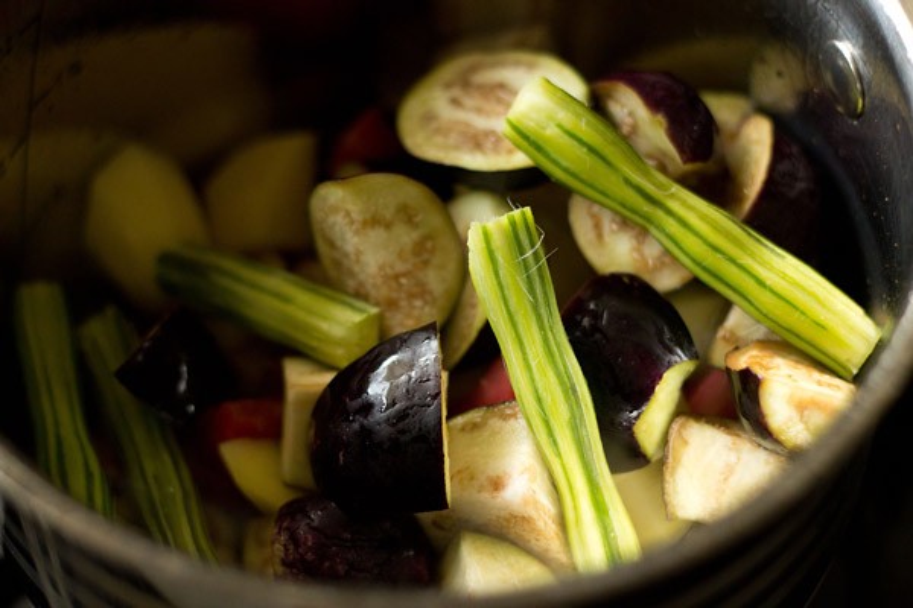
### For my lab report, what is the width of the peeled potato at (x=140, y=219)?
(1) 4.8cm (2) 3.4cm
2

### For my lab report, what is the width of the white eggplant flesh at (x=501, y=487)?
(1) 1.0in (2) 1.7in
1

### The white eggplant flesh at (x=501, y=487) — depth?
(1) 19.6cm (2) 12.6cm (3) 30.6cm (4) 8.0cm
3

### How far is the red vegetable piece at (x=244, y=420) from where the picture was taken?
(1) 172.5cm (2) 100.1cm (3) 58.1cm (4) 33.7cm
4

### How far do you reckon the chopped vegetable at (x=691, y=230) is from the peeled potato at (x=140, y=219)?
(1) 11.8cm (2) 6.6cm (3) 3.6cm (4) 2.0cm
1

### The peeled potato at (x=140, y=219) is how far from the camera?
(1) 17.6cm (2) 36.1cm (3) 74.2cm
2

